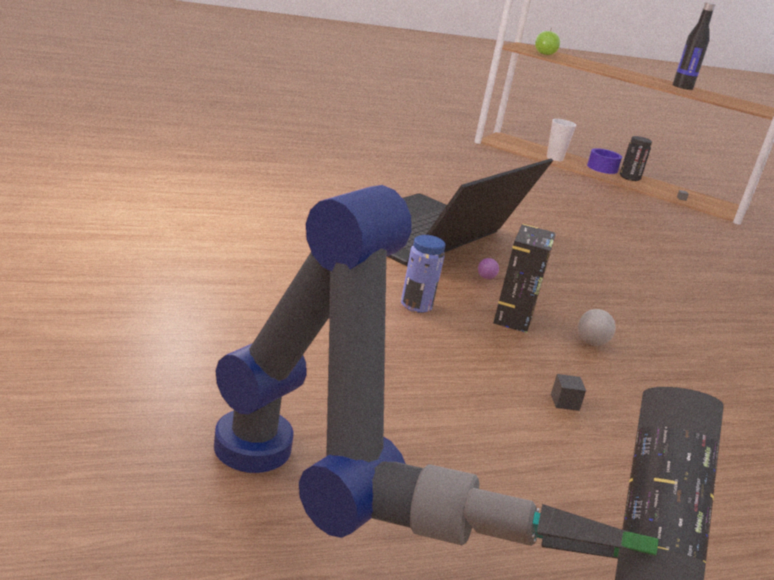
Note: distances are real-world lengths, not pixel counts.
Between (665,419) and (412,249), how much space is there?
0.759 meters

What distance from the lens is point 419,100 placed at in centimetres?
294.9

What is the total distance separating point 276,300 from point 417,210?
585 mm

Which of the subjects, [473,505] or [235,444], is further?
[235,444]

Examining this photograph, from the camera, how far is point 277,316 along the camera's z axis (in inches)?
37.56

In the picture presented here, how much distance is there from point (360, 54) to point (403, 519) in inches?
115.95

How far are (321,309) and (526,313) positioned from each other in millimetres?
664

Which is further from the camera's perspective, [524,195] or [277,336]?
[524,195]

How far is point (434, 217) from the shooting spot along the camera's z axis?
1926mm

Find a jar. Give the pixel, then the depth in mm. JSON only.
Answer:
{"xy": [422, 273], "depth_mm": 1475}

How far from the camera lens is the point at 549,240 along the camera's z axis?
1.481 metres

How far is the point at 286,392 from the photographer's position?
40.93 inches

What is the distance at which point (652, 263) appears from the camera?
192.8 centimetres

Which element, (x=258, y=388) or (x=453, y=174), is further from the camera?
(x=453, y=174)

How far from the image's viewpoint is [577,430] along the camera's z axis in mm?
1264

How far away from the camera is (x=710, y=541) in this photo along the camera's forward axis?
1.086 meters

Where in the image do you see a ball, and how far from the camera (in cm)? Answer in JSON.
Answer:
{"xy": [596, 327], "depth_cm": 147.9}

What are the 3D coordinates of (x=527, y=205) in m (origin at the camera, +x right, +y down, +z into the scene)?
(0.362, -0.218, 2.143)

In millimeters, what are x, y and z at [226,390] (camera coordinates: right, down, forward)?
(-199, 125, 1027)
